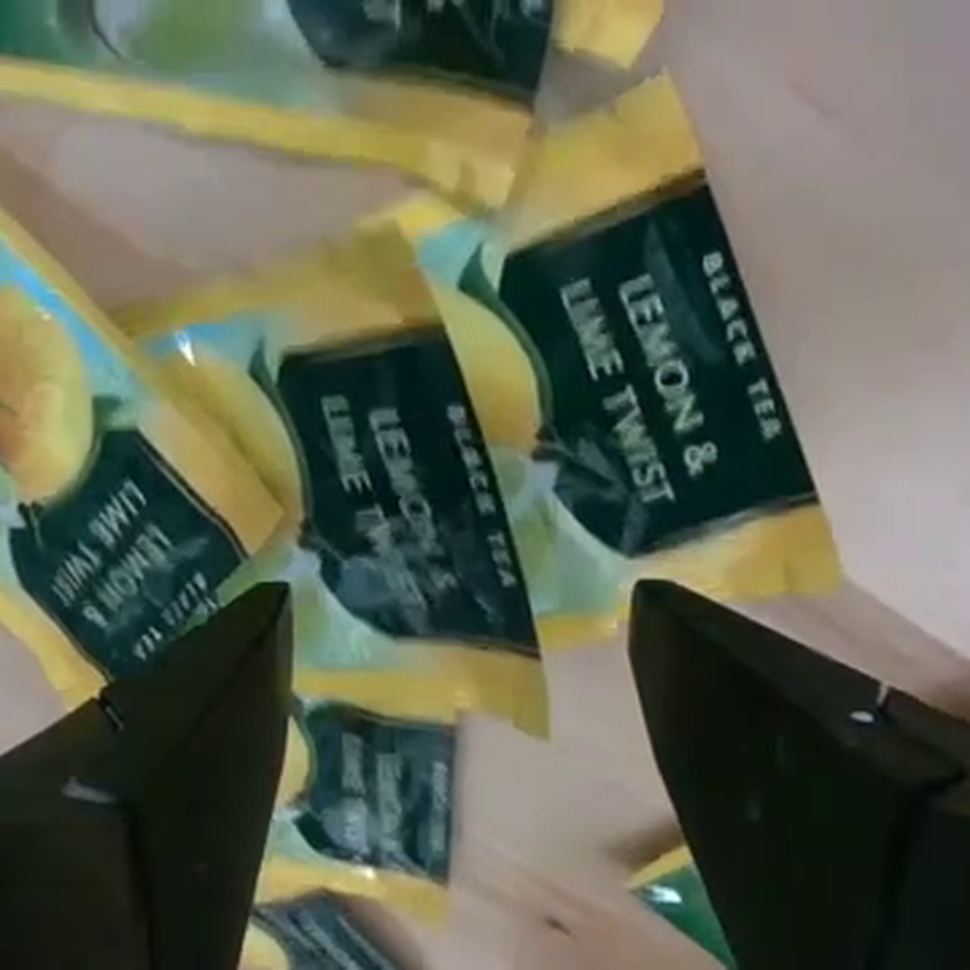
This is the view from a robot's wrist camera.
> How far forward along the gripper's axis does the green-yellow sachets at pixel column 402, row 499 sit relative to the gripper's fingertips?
2.2 centimetres
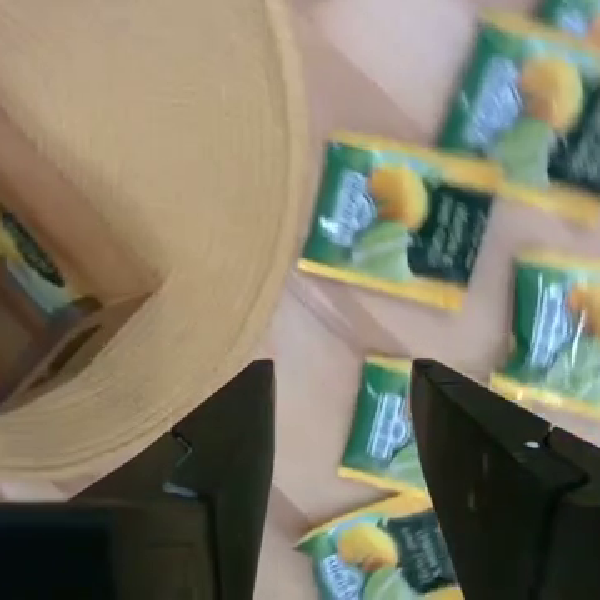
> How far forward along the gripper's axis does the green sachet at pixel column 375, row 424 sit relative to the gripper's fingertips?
12.8 centimetres
